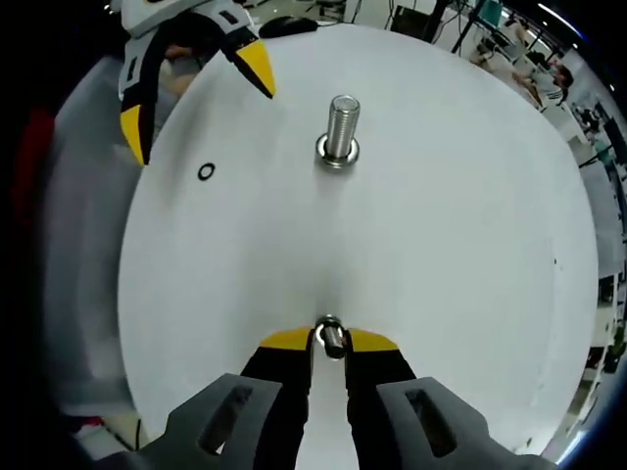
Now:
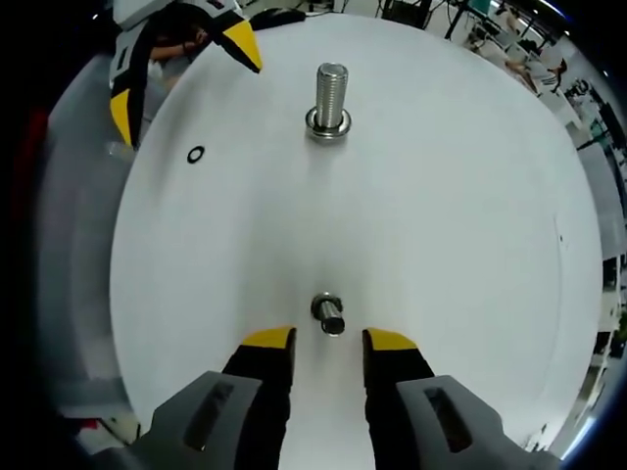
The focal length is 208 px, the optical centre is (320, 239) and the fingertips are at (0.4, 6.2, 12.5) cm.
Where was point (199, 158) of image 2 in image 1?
[210, 175]
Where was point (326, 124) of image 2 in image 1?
[336, 154]
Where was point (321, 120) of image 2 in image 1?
[331, 150]
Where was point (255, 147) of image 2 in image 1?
[266, 169]
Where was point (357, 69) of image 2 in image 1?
[364, 87]
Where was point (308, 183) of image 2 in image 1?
[315, 207]
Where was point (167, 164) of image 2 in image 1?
[177, 179]
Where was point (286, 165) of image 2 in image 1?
[296, 190]
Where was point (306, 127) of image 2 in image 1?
[316, 153]
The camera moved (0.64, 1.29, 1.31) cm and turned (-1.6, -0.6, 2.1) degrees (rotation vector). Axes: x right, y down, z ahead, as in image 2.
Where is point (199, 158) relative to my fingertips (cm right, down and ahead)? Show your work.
Same point in image 1: (210, 175)
Lens distortion: too large to triangulate
Depth by eye ≈ 15.3 cm
Right of the camera ≈ -10.8 cm
Down from the camera ≈ -7.3 cm
Offset = (right, down, depth) - fingertips = (-10.8, -7.3, 15.3) - (0.4, 6.2, 12.5) = (-11.2, -13.5, 2.8) cm
Between the fingers? no
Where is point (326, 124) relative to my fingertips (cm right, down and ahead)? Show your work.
Same point in image 1: (336, 154)
Lens distortion: too large to triangulate
Depth by eye ≈ 13.9 cm
Right of the camera ≈ 0.5 cm
Down from the camera ≈ -8.6 cm
Offset = (right, down, depth) - fingertips = (0.5, -8.6, 13.9) - (0.4, 6.2, 12.5) = (0.1, -14.8, 1.4) cm
Between the fingers? no
